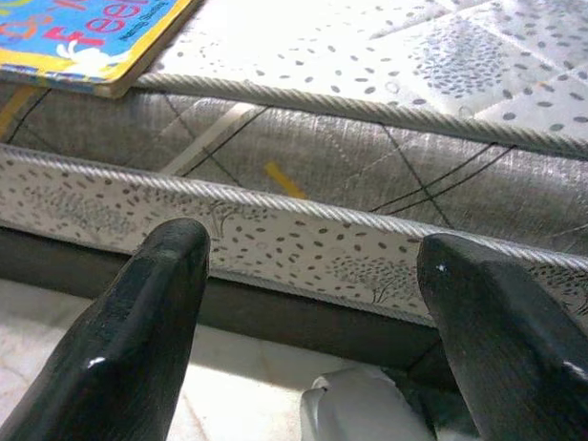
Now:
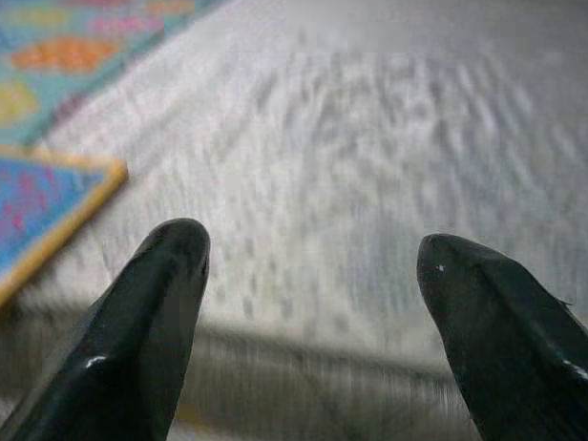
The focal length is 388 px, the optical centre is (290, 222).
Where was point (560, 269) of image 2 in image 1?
out of view
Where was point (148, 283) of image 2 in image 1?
on the gripper
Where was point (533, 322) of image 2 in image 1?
on the gripper
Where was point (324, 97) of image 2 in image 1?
out of view
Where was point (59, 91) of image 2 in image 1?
out of view
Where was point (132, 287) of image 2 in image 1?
on the gripper
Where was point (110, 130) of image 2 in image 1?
out of view
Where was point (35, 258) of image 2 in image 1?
[144, 45]
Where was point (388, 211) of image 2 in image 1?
[465, 16]
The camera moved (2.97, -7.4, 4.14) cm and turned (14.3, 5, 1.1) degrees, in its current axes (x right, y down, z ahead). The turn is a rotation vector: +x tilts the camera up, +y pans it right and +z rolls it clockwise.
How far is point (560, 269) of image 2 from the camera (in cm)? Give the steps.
In image 1: out of view, so can't triangulate
Estimated depth ≈ 25.7 cm
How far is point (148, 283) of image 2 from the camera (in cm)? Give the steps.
In image 1: it moves with the camera, so can't triangulate
Estimated depth ≈ 6.9 cm
